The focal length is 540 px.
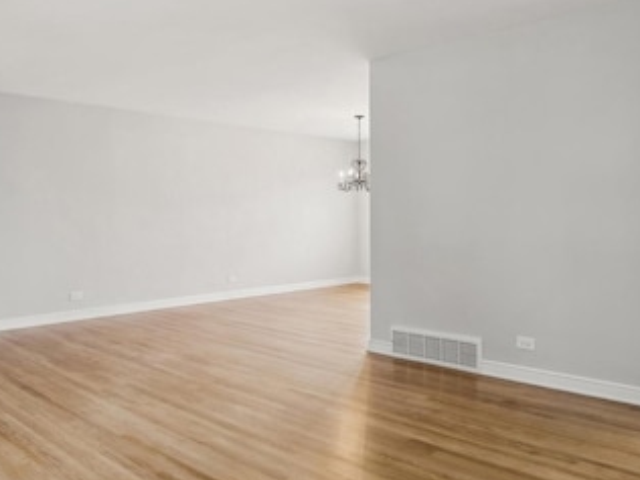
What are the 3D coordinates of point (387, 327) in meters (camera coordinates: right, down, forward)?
(0.66, 0.84, 5.27)

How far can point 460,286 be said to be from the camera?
4713 millimetres

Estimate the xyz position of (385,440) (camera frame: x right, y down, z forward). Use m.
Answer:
(0.39, 1.18, 3.24)

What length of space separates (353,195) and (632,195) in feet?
24.9

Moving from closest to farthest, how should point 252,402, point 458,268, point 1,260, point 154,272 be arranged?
point 252,402
point 458,268
point 1,260
point 154,272

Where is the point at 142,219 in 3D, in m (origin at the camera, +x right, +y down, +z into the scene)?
(-2.60, -0.31, 7.99)

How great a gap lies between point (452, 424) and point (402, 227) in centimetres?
211

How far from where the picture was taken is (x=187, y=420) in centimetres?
362

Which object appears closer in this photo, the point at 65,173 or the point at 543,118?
the point at 543,118

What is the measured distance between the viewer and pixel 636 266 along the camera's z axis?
3767 millimetres

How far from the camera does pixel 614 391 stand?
387 centimetres

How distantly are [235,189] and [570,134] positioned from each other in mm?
6096

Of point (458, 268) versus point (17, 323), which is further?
point (17, 323)

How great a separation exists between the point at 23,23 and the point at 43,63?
121 cm

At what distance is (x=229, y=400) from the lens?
400 cm

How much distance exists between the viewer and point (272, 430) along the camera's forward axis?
3414 mm

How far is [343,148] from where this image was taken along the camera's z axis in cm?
1097

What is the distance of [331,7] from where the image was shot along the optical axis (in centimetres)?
393

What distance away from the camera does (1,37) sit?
464cm

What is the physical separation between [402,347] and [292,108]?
403cm

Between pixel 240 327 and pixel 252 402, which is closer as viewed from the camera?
pixel 252 402

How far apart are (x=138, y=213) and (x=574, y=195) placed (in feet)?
19.7

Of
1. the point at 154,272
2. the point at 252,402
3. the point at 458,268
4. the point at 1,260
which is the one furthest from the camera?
the point at 154,272
